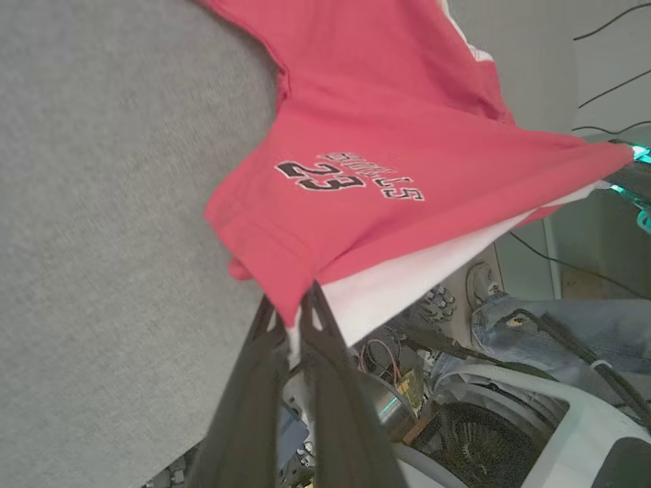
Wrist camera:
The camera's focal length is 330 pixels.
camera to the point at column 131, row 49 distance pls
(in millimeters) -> 175 mm
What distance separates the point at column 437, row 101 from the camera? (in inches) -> 11.8 in
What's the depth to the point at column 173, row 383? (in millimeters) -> 207 mm
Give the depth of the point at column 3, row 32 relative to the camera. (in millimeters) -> 142 mm
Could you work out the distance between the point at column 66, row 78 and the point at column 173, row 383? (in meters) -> 0.188 m
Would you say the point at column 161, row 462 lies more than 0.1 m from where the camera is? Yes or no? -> yes
